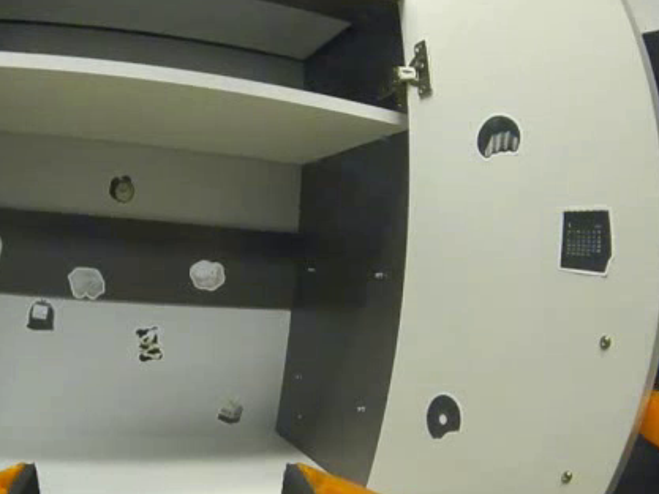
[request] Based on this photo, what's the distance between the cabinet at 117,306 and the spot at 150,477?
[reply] 24.5 cm
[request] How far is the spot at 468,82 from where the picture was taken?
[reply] 39.4 cm
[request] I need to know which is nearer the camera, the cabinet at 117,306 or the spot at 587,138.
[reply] the spot at 587,138
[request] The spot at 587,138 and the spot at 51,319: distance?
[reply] 59.4 cm
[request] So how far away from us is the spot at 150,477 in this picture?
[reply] 47.1 cm
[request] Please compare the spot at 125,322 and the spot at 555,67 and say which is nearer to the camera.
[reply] the spot at 555,67
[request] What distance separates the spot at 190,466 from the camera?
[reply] 52.2 cm
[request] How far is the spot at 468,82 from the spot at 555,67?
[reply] 9.4 cm
